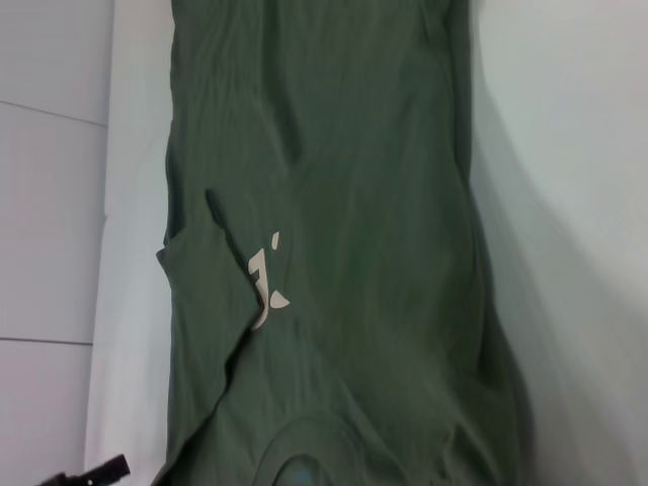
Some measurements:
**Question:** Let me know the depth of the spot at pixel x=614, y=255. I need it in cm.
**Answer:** The camera is 21.1 centimetres from the spot at pixel x=614, y=255.

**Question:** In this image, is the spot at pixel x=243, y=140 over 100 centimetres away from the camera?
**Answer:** no

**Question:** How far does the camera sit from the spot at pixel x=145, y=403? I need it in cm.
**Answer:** Maybe 64.9 centimetres.

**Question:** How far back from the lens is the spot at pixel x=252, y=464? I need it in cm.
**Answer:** Roughly 40.1 centimetres from the viewpoint.

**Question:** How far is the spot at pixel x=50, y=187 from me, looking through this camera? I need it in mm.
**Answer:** Looks like 1025 millimetres.

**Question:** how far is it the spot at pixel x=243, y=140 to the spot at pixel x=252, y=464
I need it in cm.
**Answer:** Around 24.5 centimetres, point to point.

